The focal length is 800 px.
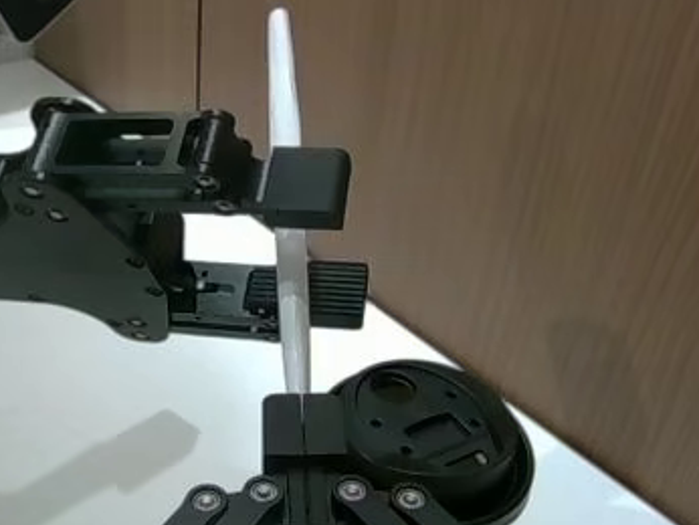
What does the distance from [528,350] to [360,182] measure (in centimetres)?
15.8

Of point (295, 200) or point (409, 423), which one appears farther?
point (409, 423)

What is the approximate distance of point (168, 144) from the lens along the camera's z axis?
187 millimetres

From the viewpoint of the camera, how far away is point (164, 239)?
221 millimetres

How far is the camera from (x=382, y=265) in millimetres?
556

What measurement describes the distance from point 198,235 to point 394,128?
0.194 metres

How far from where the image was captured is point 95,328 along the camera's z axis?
50.6 cm

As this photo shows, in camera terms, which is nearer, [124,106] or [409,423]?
[409,423]

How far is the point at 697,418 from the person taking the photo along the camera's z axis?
41.2cm

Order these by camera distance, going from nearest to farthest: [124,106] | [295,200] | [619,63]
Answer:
[295,200]
[619,63]
[124,106]

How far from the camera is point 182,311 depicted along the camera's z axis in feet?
0.768

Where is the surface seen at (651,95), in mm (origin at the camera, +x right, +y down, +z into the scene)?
(136, -76, 377)

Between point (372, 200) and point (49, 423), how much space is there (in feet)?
0.829

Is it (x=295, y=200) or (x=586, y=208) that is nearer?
(x=295, y=200)

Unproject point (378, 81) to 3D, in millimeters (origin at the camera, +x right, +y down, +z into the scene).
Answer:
(18, -114, 504)

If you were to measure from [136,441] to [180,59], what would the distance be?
14.36 inches

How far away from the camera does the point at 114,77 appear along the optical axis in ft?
2.562

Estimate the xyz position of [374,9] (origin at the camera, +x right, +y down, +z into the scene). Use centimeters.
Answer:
(1.5, -15.6, 48.8)

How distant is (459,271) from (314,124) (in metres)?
0.151

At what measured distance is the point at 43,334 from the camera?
1.627 feet

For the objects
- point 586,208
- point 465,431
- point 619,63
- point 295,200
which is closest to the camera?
point 295,200

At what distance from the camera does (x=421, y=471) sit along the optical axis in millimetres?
299

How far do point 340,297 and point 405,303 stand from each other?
31.5cm
